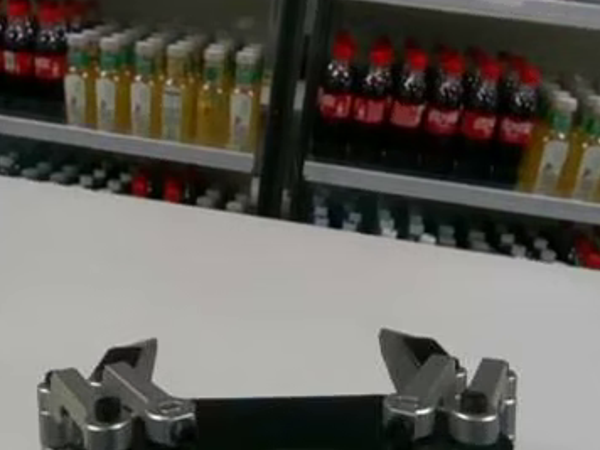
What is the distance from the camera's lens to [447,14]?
128.5 centimetres

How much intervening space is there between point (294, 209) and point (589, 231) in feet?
2.291

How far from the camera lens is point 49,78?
3.822ft

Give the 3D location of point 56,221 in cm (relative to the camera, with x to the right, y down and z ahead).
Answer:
(-26.7, -0.4, 59.2)

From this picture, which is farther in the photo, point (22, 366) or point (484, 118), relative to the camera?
point (484, 118)

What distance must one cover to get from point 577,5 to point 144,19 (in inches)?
37.26

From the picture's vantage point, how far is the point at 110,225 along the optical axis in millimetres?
602

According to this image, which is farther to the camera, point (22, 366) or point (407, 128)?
point (407, 128)

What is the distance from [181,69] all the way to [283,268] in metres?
0.721

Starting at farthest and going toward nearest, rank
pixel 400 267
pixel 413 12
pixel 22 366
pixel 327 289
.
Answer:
pixel 413 12 > pixel 400 267 > pixel 327 289 > pixel 22 366

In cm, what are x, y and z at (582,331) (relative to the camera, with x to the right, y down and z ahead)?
(26.2, 9.9, 53.9)

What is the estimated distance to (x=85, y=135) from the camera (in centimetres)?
117.3

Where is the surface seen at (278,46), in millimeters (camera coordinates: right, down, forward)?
(-40, -319, 1001)

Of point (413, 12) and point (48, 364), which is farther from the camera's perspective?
point (413, 12)

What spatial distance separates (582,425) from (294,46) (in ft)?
2.587

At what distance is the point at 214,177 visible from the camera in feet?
4.554

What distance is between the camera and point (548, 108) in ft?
3.713

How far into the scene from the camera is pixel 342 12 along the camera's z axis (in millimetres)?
1307

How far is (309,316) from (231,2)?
1.077 metres

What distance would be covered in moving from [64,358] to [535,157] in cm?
101.5

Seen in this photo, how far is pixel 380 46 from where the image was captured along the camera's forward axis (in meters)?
1.141

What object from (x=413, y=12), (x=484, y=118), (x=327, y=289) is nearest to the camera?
(x=327, y=289)

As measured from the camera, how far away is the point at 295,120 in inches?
41.28
